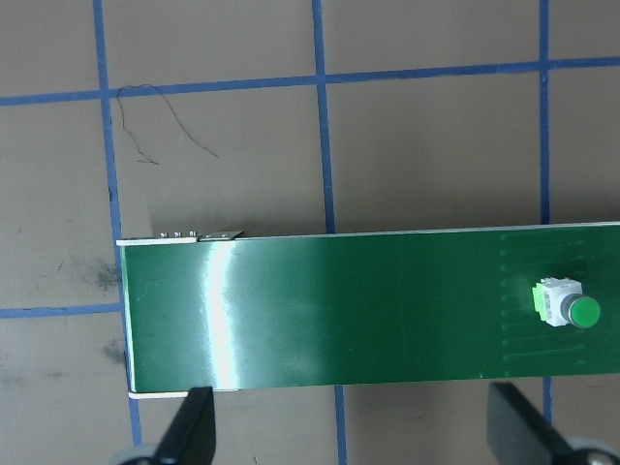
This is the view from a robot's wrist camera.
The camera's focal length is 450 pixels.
The spot at column 241, row 158 from the spot at column 526, row 444, distance?
1. 740mm
2. 429mm
2
Quick one: depth of the spot at column 400, row 404?
1. 1019mm
2. 265mm
3. 520mm
4. 135mm
3
What distance is there between the spot at column 480, row 374 and the spot at column 400, row 404?
1. 117mm
2. 215mm
3. 396mm
1
What's the distance to the spot at column 302, row 149 from the camera position?
1. 499mm
2. 272mm
1
What distance is the spot at column 246, row 277 from the camera at?
1. 441mm
2. 233mm
3. 833mm
4. 123mm
1
Which has the larger depth value, the spot at column 526, row 444 or the spot at column 480, row 374?
1. the spot at column 526, row 444
2. the spot at column 480, row 374
2
